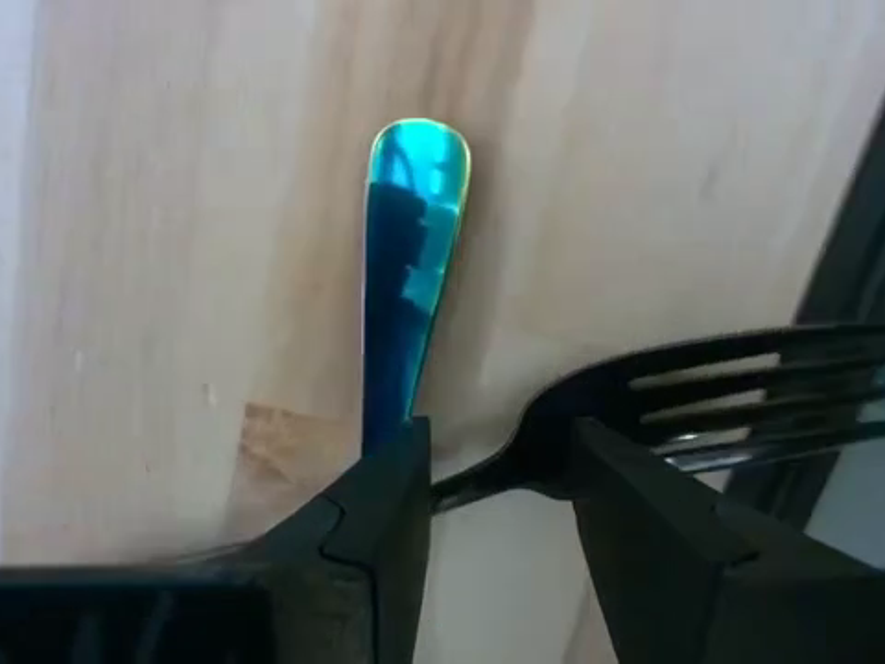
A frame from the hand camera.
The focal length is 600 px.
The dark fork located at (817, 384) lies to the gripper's right.
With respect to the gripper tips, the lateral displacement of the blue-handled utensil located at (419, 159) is 1.5 centimeters to the left.
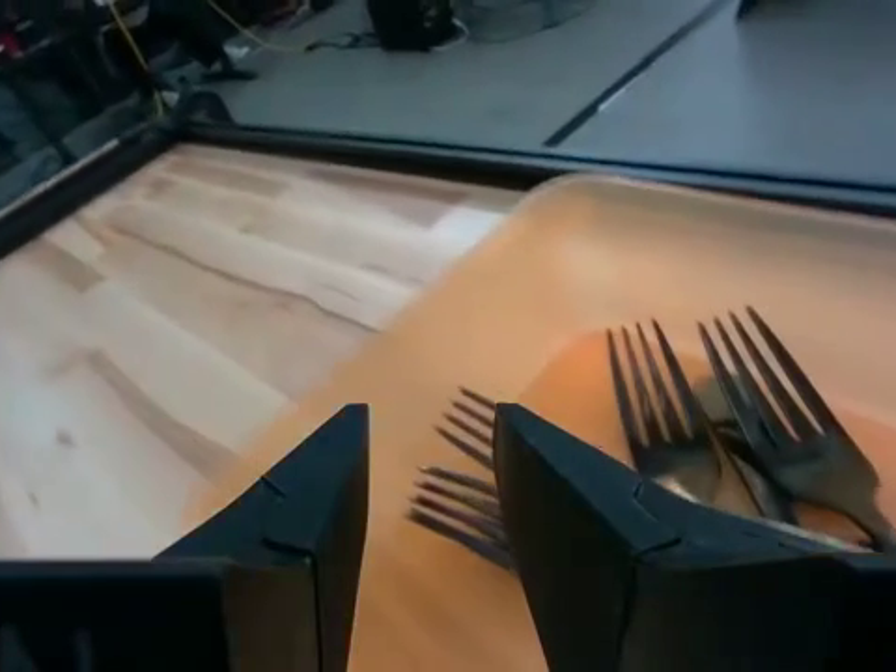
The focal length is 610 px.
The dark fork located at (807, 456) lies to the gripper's right.
